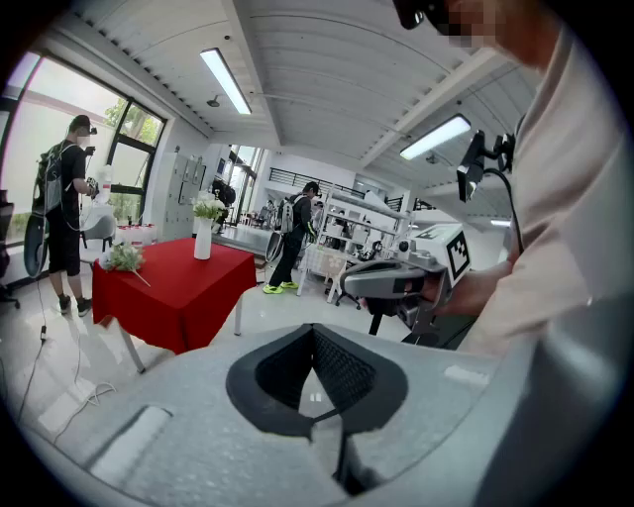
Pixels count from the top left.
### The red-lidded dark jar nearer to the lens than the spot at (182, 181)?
This photo doesn't show any red-lidded dark jar.

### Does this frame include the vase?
Yes

